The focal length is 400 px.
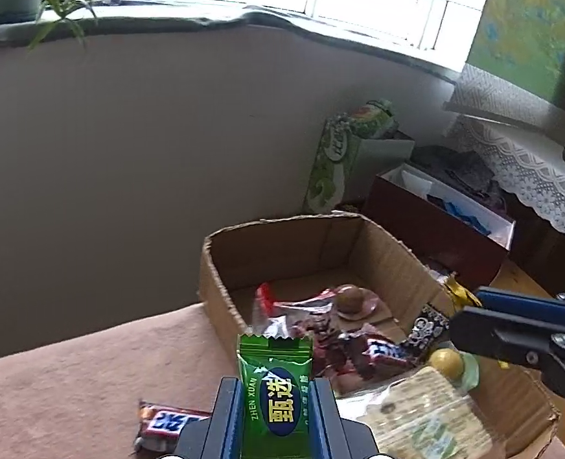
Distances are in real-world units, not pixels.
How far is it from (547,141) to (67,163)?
1.598 metres

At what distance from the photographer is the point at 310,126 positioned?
0.858 meters

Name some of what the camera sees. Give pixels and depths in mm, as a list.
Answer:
- green candy packet [276, 404]: 112 mm

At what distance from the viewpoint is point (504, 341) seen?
12.9 centimetres

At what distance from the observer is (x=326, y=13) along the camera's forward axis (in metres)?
1.567

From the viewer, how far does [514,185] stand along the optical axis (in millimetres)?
1022

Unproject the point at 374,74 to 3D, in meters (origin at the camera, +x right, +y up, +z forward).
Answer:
(0.213, 0.367, 0.871)

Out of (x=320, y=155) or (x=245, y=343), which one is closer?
(x=245, y=343)

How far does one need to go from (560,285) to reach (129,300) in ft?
4.567

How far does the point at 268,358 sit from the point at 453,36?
7.224ft

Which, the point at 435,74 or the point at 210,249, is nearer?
the point at 210,249

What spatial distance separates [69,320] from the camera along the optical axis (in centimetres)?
74.7

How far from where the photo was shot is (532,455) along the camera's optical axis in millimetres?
191

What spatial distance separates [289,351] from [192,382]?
15.9cm

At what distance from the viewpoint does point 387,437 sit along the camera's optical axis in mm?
199

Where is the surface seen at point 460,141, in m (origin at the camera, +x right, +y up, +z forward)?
(0.548, 0.289, 1.137)

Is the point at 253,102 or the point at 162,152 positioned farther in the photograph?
the point at 253,102

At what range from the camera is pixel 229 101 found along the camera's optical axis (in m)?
0.714
